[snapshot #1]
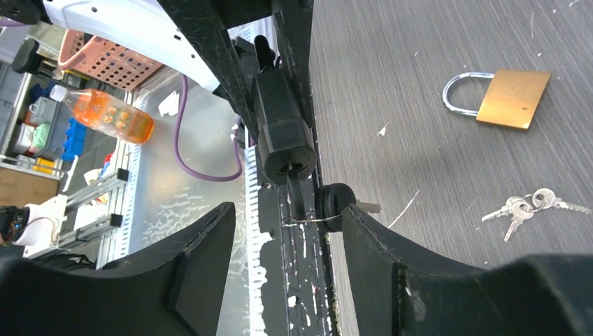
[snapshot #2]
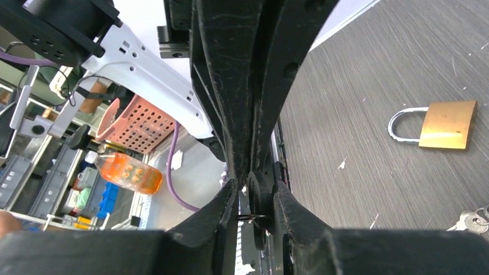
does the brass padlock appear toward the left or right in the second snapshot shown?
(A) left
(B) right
B
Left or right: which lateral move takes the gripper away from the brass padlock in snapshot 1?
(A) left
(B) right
A
